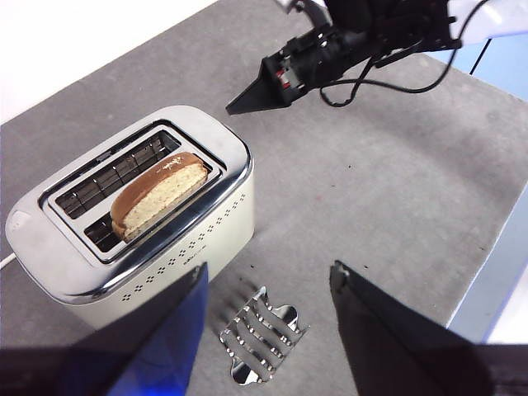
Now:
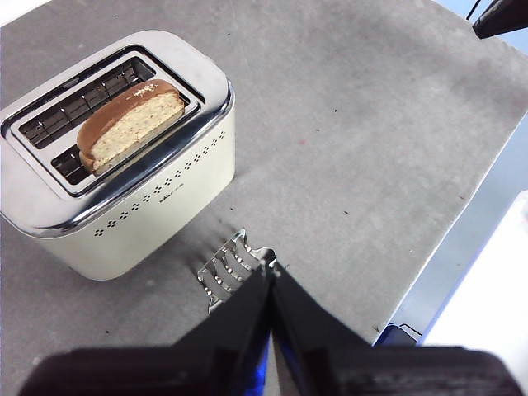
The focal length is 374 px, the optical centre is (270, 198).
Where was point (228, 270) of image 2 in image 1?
[250, 329]
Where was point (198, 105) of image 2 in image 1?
[220, 171]
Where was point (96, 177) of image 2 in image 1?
[126, 244]
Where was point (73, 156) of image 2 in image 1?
[104, 224]
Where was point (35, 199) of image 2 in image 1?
[68, 267]
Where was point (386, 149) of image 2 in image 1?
[402, 202]
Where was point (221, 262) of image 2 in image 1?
[243, 322]
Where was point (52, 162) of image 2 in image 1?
[85, 231]
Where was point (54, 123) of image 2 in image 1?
[87, 192]
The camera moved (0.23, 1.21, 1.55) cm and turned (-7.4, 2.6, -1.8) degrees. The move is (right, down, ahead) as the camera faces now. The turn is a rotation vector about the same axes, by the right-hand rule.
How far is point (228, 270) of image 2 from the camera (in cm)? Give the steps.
Match in image 1: (250, 329)
Lens distortion: small
Without the rotation = (250, 329) rotated by (7.4, -2.6, 1.8) degrees = (231, 276)
Disparity in y = 276 − 270 = 6 px, too small to triangulate
Depth ≈ 49.6 cm
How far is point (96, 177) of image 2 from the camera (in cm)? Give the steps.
Match in image 1: (126, 244)
Lens distortion: small
Without the rotation = (126, 244) rotated by (7.4, -2.6, 1.8) degrees = (107, 191)
Disparity in y = 191 − 177 = 14 px
Pixels from centre = 191 − 198 = -7 px
Depth = (focal length × move down − pixels from centre × move ahead) / disparity = (374 × 1.21 − (-7) × 1.55) / 14 = (452.54 − (-10.85)) / 14 = 463.39 / 14 = 33.1 cm
